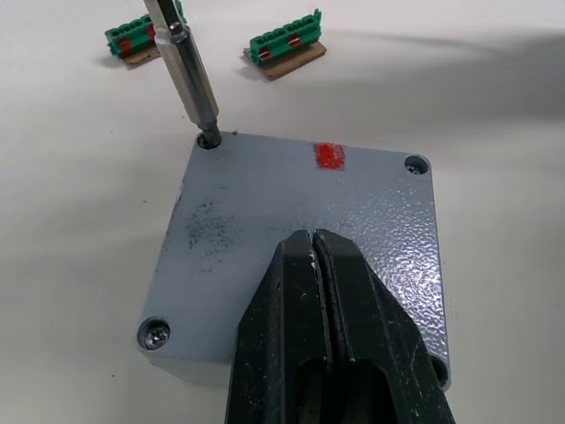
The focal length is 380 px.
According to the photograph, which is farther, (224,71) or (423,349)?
(224,71)

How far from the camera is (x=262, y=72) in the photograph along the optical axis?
20.8 cm

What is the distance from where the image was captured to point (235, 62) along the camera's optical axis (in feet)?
0.697

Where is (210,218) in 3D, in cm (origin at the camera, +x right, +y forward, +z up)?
(-1.9, 10.0, -0.2)

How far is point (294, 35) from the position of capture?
0.667 ft

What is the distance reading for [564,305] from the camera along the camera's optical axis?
138 mm

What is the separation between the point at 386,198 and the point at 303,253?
0.036 meters

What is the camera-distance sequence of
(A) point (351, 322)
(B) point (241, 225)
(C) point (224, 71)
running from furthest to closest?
(C) point (224, 71), (B) point (241, 225), (A) point (351, 322)

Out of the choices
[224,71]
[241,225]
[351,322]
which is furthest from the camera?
[224,71]

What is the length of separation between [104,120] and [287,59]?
0.336 ft

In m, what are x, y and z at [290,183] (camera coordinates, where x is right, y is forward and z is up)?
(0.002, 0.108, 0.008)

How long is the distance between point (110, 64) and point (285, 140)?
0.147 metres

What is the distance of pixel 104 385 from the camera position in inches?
4.62

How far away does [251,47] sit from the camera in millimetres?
201

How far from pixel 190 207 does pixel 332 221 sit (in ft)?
0.126

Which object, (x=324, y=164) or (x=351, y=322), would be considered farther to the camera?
(x=324, y=164)

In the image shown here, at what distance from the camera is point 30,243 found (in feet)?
0.472

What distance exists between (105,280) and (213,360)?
0.252 feet

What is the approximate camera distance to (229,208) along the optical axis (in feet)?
0.335

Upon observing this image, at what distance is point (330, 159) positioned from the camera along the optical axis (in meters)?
0.113

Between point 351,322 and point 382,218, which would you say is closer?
point 351,322

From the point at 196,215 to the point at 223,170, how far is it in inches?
0.64

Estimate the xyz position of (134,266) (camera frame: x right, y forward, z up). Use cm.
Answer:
(-5.5, 13.9, -2.0)
